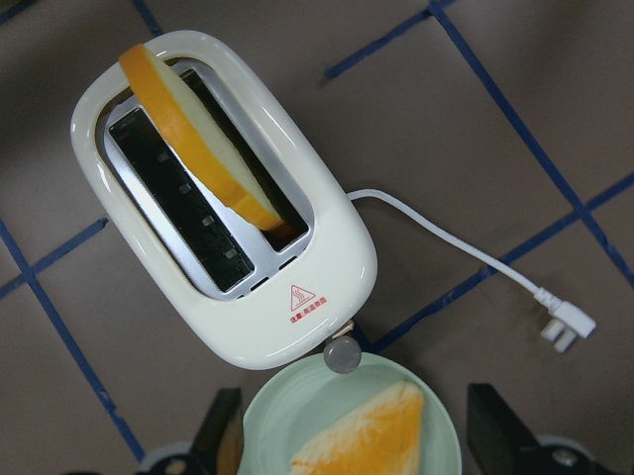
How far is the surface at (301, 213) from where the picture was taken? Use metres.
~0.285 metres.

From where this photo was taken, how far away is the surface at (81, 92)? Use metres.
~0.458 metres.

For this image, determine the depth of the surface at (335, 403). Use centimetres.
~42.3 centimetres.

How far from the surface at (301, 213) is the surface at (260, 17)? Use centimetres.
~26.6 centimetres.

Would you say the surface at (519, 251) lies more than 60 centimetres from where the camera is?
No.

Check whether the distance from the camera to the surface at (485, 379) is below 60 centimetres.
Yes.

